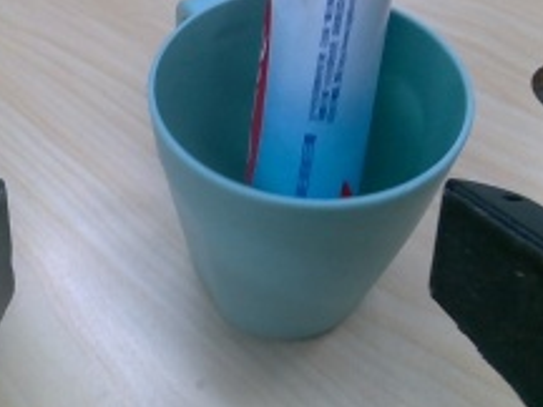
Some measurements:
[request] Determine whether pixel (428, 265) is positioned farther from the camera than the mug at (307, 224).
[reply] Yes.
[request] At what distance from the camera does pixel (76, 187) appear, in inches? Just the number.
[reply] 9.8
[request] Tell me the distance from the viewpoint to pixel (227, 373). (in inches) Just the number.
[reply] 8.1
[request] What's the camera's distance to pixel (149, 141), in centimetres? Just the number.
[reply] 26.9
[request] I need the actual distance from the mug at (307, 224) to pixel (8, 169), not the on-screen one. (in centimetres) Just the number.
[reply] 18.3
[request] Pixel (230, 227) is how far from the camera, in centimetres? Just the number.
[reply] 14.8
